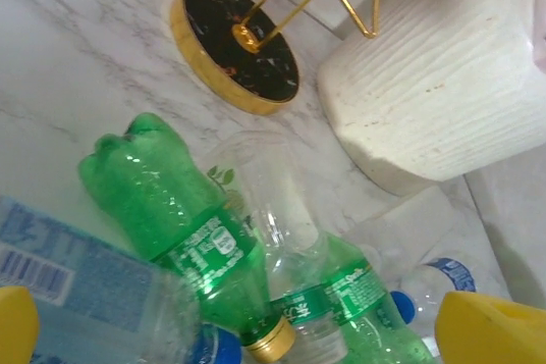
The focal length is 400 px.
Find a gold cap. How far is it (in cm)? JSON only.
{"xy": [268, 350], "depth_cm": 23.0}
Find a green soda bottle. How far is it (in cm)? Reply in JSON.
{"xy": [142, 176], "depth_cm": 21.9}
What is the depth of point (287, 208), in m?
0.269
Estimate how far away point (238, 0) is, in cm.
42.4
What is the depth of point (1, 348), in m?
0.082
